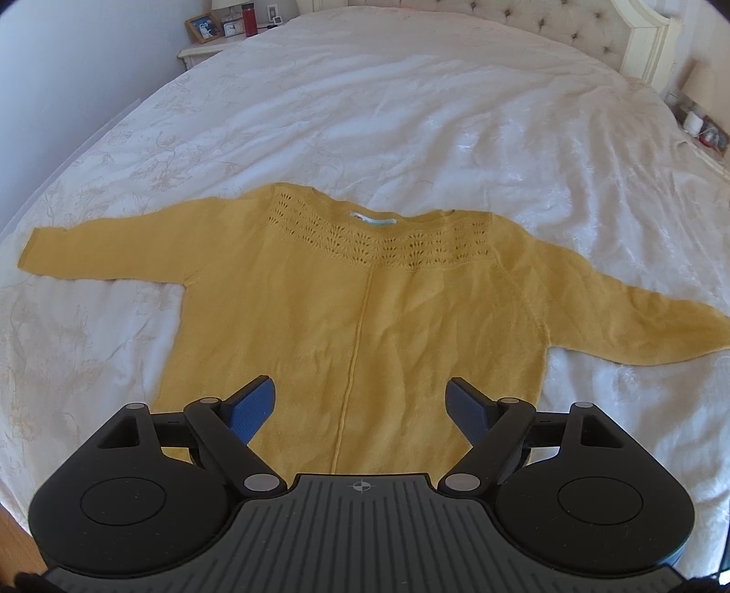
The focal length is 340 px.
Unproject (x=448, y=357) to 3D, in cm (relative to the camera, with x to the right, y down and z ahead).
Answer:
(8.2, 5.0, 31.8)

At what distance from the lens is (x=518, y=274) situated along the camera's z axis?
0.36 m

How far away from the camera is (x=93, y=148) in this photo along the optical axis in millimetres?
494

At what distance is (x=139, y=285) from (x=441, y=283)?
0.36 meters

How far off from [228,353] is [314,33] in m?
1.03

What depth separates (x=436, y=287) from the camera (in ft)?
1.17

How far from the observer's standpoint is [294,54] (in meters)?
0.71

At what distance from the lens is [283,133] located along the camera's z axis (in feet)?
1.66

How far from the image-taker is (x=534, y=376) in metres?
0.30

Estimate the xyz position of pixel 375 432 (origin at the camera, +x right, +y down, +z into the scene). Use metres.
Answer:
(0.010, 0.108, 0.278)

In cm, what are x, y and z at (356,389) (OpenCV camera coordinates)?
(-0.7, 7.5, 30.0)

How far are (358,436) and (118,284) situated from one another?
0.35 meters

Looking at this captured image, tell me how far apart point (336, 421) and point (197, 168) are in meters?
0.44

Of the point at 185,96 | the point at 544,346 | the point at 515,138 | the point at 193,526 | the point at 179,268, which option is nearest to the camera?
the point at 193,526

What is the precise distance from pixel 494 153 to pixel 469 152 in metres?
0.05

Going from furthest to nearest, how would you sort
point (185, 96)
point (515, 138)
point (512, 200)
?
1. point (185, 96)
2. point (515, 138)
3. point (512, 200)

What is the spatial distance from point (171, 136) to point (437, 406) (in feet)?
2.11

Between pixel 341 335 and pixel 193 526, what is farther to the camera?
pixel 341 335

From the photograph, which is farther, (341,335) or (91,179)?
(91,179)

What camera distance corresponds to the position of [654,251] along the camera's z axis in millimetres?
384

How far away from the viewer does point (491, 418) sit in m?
0.10

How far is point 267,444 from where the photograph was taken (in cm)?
27.5

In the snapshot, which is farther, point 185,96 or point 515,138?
point 185,96
